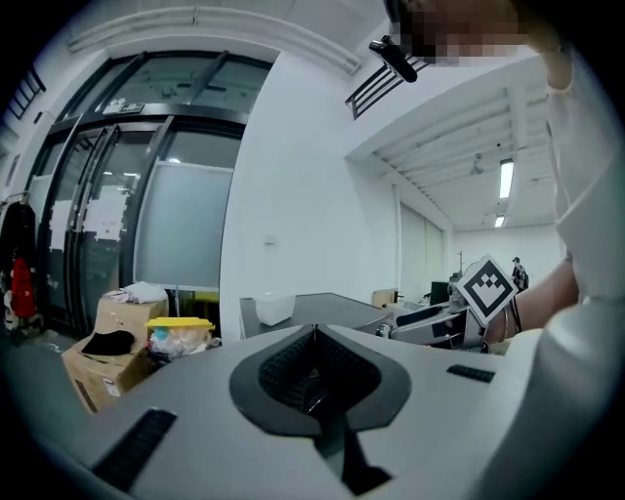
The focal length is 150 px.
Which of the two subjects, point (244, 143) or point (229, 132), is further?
point (229, 132)

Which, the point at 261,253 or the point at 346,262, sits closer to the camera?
the point at 261,253

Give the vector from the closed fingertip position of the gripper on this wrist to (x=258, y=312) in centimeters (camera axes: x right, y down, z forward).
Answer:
(-18.2, 14.7, 32.9)

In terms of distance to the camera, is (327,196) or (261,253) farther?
(327,196)

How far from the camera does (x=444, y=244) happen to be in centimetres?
366.0

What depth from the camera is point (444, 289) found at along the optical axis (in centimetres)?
210.6

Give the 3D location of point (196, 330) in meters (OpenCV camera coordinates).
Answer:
(-0.665, 0.464, 0.655)

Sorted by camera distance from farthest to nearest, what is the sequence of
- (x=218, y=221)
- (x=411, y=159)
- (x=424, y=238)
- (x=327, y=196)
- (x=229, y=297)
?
1. (x=424, y=238)
2. (x=411, y=159)
3. (x=327, y=196)
4. (x=218, y=221)
5. (x=229, y=297)

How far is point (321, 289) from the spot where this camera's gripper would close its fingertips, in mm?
1379

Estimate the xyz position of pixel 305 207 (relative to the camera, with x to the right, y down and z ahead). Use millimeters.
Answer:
(-67, -415, 1383)

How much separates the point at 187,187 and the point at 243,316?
148.9 centimetres

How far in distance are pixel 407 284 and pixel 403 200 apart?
157.3 cm

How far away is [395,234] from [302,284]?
1.722 meters

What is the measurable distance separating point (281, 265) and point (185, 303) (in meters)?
1.116

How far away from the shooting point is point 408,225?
2.557 meters

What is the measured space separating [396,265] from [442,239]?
3.263m

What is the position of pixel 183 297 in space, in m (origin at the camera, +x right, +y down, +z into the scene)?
(-1.304, 0.477, 1.165)

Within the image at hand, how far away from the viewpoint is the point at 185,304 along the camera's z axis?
1176 mm

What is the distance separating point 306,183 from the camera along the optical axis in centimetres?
139.4

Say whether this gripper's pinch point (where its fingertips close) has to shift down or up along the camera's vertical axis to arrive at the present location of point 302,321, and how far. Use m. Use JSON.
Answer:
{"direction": "down", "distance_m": 0.206}

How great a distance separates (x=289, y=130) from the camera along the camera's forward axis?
4.325 feet

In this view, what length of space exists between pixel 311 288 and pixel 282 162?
1.254 meters

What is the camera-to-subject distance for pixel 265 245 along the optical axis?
47.01 inches

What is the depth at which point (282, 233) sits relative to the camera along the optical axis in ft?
4.173

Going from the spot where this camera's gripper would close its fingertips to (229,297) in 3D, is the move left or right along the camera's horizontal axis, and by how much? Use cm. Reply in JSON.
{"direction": "left", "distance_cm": 65.7}

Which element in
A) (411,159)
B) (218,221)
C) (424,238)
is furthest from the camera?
(424,238)

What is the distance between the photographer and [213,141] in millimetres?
1294
